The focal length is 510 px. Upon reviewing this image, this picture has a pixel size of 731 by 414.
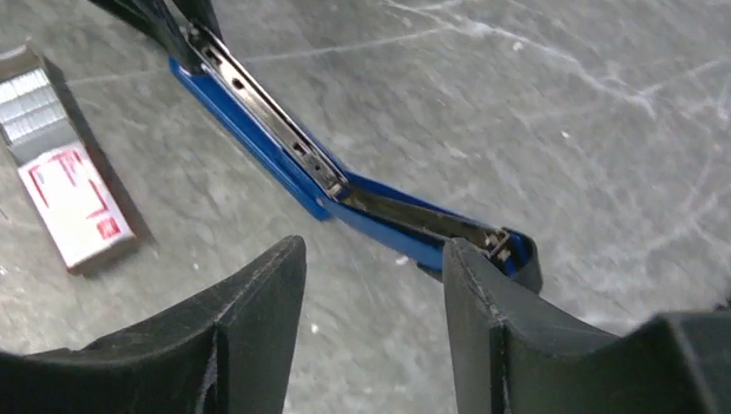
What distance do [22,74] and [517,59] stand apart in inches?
12.97

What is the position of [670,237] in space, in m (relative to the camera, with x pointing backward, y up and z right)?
(-0.352, -0.022, 0.217)

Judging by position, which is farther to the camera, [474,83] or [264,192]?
[474,83]

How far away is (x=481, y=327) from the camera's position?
86 mm

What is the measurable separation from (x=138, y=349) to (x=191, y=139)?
277mm

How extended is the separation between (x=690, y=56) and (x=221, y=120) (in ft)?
1.213

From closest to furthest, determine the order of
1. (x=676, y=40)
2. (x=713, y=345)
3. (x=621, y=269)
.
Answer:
(x=713, y=345), (x=621, y=269), (x=676, y=40)

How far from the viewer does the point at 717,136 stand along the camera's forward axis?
1.246 feet

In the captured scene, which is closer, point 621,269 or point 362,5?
point 621,269

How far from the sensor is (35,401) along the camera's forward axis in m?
0.046

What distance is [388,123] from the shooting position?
1.145 feet

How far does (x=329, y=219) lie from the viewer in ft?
1.071

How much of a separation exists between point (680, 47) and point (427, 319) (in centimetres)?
30.7

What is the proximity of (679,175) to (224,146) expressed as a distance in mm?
327

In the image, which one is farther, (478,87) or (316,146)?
(478,87)

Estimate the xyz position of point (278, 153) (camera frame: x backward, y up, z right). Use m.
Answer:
(-0.313, 0.032, -0.052)

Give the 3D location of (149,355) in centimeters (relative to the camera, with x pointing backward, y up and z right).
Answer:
(-6.6, -1.8, -2.7)

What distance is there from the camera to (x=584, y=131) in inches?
14.42

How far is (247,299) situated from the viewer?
9.7 cm

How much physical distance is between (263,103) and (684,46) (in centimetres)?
34.2

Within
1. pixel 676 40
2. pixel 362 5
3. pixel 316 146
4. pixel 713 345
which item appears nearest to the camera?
pixel 713 345

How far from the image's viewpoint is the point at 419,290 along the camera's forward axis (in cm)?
32.2

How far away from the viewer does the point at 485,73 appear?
36.9 centimetres
